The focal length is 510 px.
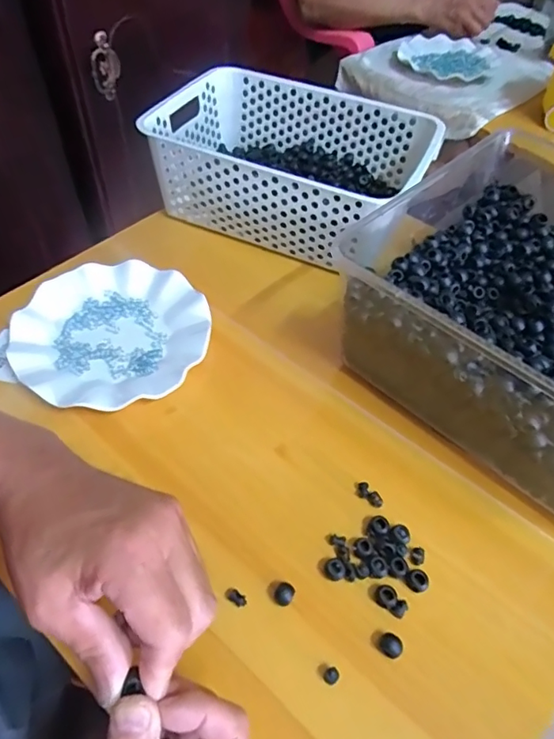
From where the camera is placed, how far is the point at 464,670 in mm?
344

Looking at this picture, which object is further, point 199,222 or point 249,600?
point 199,222

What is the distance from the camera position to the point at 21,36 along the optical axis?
65.9 centimetres

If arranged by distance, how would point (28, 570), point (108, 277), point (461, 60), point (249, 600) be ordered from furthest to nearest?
point (461, 60), point (108, 277), point (249, 600), point (28, 570)

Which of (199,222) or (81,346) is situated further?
(199,222)

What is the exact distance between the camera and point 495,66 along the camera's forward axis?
93.7 centimetres

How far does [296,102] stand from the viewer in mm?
655

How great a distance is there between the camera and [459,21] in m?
0.972

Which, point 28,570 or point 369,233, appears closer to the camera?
point 28,570

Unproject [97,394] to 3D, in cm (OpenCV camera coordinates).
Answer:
(-16.1, 2.2, 45.9)

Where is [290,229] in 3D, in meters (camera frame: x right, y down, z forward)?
(0.014, -0.153, 0.561)

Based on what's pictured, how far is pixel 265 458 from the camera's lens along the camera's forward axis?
0.436m

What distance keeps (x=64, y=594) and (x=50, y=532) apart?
0.099ft

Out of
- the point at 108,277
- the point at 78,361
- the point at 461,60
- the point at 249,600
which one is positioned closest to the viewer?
the point at 249,600

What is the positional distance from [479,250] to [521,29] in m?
0.915

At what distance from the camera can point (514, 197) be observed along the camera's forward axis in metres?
0.545

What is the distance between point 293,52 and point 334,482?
1378mm

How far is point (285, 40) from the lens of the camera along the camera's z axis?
54.11 inches

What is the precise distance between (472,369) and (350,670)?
22.7 cm

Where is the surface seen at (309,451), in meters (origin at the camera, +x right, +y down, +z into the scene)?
(0.028, 0.071, 0.441)

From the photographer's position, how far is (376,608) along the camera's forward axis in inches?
14.29

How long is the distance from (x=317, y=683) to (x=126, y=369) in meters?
0.302

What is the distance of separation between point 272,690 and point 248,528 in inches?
4.31
